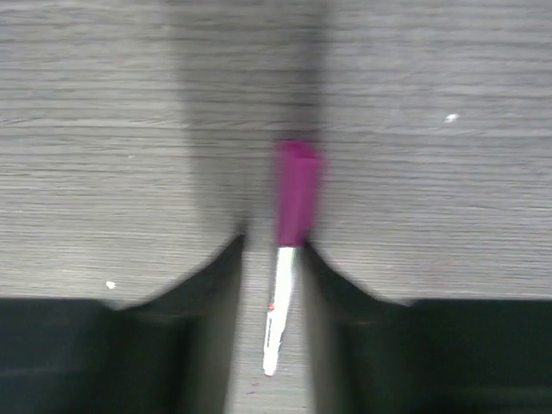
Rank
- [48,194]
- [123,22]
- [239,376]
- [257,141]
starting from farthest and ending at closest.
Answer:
[239,376] → [48,194] → [257,141] → [123,22]

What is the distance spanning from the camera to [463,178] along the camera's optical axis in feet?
0.412

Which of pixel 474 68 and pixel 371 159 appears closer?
pixel 474 68

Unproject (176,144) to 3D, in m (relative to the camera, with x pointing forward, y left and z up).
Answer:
(0.123, 0.037, 0.023)

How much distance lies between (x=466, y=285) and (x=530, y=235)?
37 mm

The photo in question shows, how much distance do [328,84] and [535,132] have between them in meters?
0.072

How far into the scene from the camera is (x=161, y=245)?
0.156m

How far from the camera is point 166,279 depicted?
0.172m

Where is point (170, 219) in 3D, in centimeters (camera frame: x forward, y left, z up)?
(14.6, 4.6, -0.6)

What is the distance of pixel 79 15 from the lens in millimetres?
98

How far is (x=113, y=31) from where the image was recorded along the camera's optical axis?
0.100 meters

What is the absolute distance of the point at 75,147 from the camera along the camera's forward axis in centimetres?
12.6

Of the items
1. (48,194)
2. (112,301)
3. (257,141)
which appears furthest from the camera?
(112,301)

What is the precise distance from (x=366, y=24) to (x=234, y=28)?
0.038m

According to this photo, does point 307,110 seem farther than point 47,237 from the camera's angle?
No

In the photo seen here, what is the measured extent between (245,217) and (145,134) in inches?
2.01

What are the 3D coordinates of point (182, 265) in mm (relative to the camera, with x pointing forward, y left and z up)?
(164, 46, -29)

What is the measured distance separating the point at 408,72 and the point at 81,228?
0.484ft

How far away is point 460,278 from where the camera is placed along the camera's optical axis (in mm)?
160

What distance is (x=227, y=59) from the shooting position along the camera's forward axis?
10.3 cm

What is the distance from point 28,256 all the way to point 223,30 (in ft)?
0.490

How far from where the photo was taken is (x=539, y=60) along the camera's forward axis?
0.324ft

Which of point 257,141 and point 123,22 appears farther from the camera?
point 257,141
